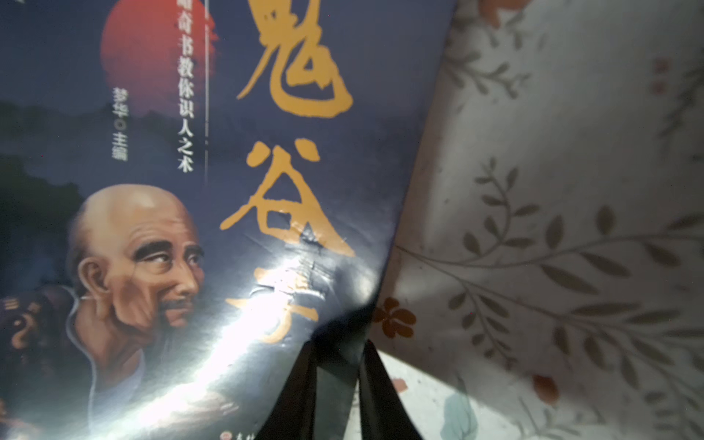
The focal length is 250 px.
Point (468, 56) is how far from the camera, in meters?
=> About 0.062 m.
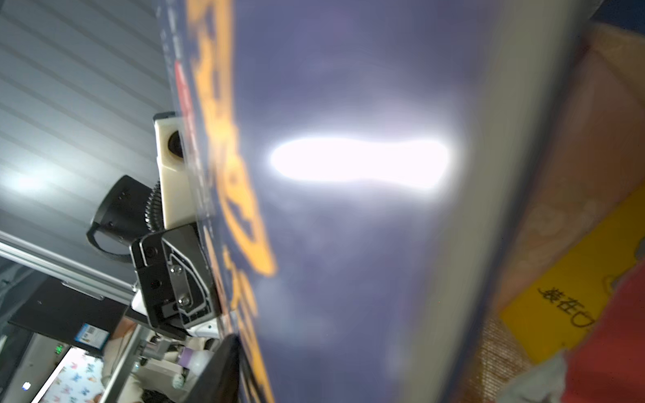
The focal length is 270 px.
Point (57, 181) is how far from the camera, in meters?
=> About 0.556 m.
